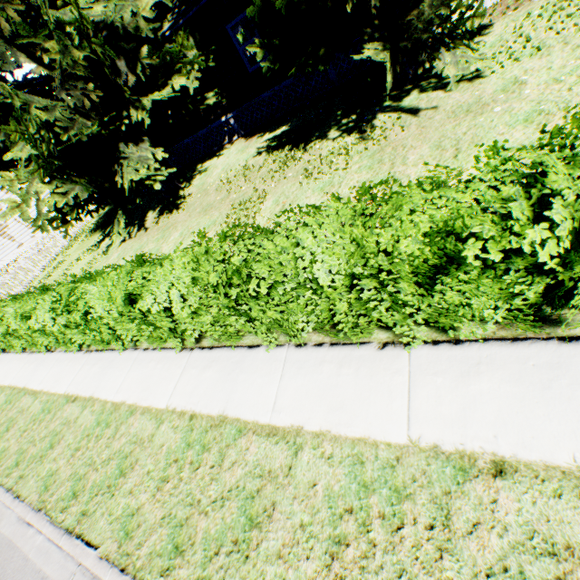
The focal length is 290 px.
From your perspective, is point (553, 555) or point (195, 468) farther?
point (195, 468)

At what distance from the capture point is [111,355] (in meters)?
7.12

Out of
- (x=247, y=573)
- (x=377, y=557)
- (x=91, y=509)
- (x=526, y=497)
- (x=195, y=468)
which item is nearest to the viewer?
(x=526, y=497)

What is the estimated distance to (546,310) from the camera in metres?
2.94

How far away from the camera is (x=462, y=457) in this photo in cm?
270

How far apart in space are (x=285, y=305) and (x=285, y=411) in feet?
4.69

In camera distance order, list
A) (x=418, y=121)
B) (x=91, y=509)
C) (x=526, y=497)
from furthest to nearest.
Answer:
(x=418, y=121) → (x=91, y=509) → (x=526, y=497)

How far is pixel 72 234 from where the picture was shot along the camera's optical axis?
19.3 meters

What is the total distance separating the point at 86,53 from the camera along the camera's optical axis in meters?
7.36

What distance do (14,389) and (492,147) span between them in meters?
12.5

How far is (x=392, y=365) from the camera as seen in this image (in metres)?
3.55

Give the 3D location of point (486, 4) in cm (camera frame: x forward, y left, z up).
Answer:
(891, -603, 878)

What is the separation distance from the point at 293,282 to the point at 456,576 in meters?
2.85

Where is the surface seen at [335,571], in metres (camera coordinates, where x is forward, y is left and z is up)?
(2.65, -0.42, -2.57)

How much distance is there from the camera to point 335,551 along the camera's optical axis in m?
2.73

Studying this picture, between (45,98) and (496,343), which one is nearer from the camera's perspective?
(496,343)

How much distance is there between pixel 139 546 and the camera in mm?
3734

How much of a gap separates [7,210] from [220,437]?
9.96 meters

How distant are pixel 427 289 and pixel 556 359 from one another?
1337mm

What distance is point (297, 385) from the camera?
4.03 m

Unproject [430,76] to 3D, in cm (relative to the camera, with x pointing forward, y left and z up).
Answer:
(805, -389, 593)

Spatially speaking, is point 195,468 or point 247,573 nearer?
point 247,573

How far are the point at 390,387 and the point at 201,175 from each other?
13025 millimetres
